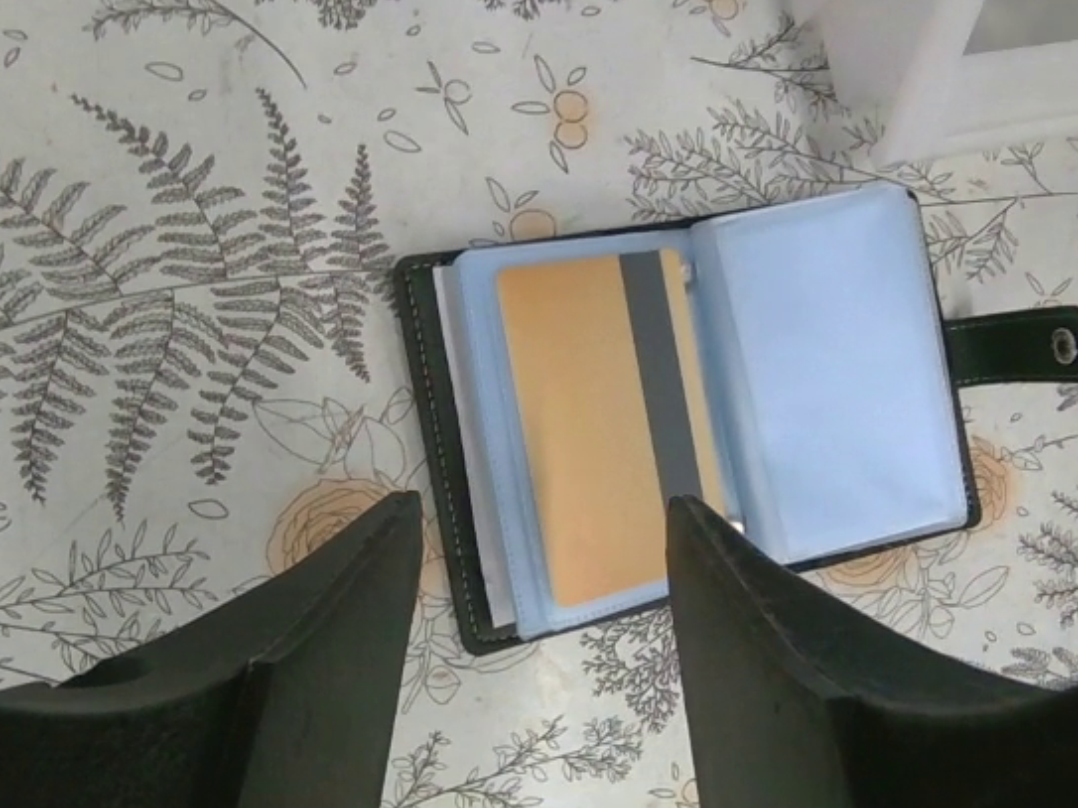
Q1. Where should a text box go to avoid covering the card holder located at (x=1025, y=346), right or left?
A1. left

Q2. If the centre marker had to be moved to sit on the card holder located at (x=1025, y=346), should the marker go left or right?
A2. right

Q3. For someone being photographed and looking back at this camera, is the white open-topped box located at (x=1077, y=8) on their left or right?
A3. left

